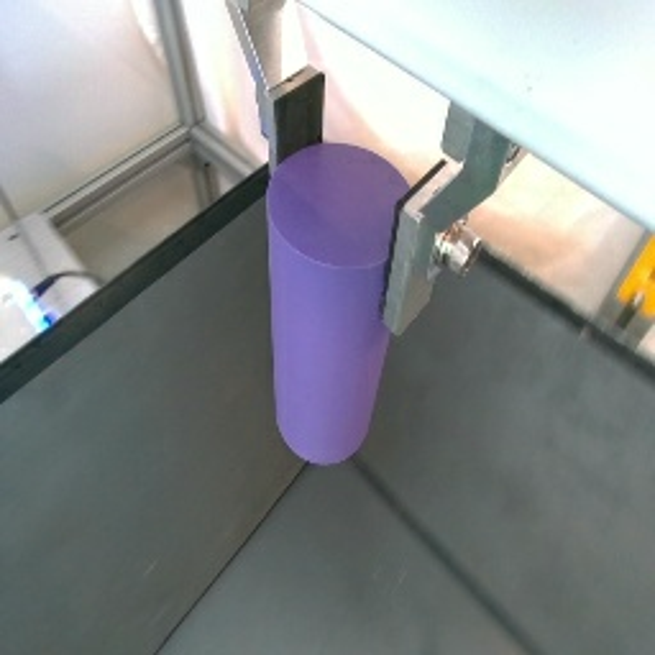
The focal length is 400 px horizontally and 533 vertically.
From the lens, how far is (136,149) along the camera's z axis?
2.636 feet

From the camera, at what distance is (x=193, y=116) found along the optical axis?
82.1 cm

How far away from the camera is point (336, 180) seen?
0.146 metres

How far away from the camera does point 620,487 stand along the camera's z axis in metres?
0.328

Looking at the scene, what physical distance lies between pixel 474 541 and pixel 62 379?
1.250 ft

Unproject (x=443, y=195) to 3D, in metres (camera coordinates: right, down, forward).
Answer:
(0.033, -0.027, 0.106)

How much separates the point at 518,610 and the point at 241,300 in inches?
13.30

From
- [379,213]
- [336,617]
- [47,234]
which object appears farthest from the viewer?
[47,234]

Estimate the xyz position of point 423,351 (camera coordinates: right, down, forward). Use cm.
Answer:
(10.6, 1.6, 41.2)

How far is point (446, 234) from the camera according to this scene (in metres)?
0.116

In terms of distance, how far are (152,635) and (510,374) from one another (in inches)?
14.65

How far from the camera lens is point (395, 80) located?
475 mm

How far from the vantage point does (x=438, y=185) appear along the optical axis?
11.0 cm

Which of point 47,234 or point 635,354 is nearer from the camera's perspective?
point 635,354

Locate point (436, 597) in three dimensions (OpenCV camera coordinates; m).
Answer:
(0.112, 0.193, 0.384)

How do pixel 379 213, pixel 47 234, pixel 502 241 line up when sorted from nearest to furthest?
pixel 379 213, pixel 502 241, pixel 47 234

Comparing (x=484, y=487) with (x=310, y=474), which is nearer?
(x=484, y=487)

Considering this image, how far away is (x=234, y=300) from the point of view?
1.310ft

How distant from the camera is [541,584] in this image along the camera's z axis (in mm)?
352

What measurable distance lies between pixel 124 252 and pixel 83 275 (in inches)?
12.05

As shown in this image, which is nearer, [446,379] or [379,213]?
[379,213]

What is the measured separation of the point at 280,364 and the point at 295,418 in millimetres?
25

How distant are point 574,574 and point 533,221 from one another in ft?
0.875
